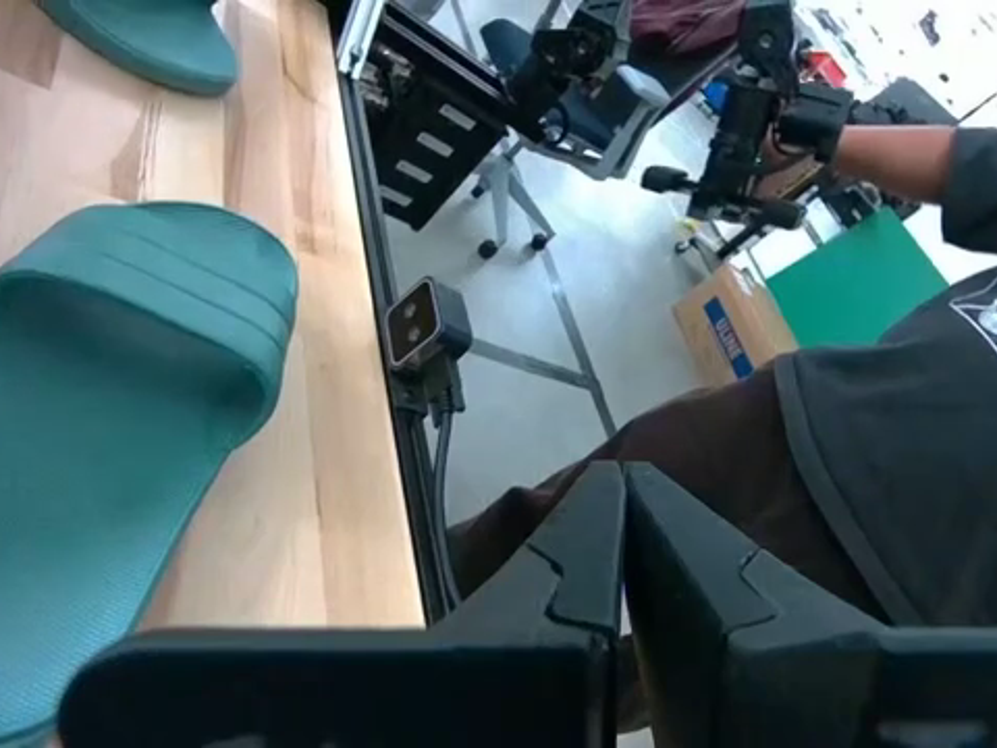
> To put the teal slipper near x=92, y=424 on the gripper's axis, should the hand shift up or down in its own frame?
Down.
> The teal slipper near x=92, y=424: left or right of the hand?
Left.
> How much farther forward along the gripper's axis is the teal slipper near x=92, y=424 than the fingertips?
12.7 cm.
